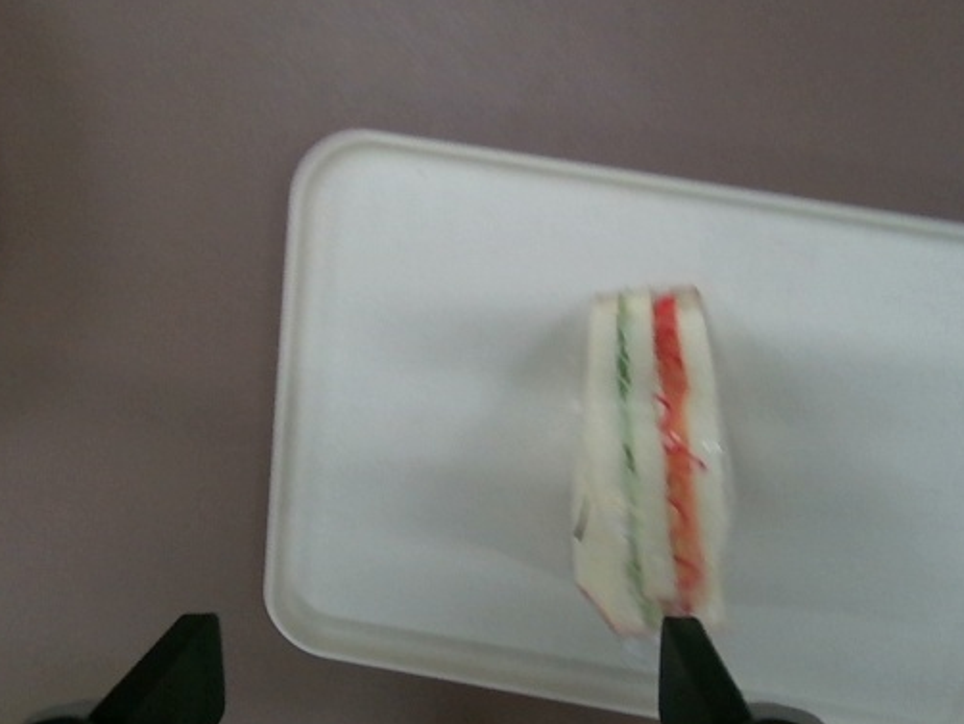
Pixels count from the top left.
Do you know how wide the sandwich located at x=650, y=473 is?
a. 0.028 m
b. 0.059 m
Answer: b.
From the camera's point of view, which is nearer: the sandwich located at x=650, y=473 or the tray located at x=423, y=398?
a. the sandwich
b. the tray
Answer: a.
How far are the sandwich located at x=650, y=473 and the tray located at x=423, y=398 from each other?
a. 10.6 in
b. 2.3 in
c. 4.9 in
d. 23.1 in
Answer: c.
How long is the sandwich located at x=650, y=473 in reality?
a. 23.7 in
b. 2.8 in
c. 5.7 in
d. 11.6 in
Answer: c.
